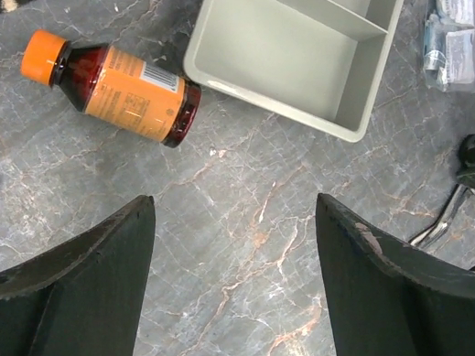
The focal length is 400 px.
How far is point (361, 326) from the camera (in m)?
0.094
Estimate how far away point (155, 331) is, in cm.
28.2
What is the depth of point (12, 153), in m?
0.243
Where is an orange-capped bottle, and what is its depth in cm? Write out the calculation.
Pixel: (117, 88)
Edges: (26, 48), (192, 120)
Size in the image = sqrt((192 - 26)^2 + (120 - 48)^2) = 181 px
True size: about 9.8 cm
Distance from the camera = focal length * true size / size in the image = 400 * 9.8 / 181 = 21.7 cm
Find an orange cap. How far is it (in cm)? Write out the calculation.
Pixel: (45, 46)
Edges: (33, 79), (50, 33)
Size in the image = sqrt((50 - 33)^2 + (79 - 33)^2) = 49 px
True size: about 2.7 cm
Distance from the camera = focal length * true size / size in the image = 400 * 2.7 / 49 = 22.0 cm
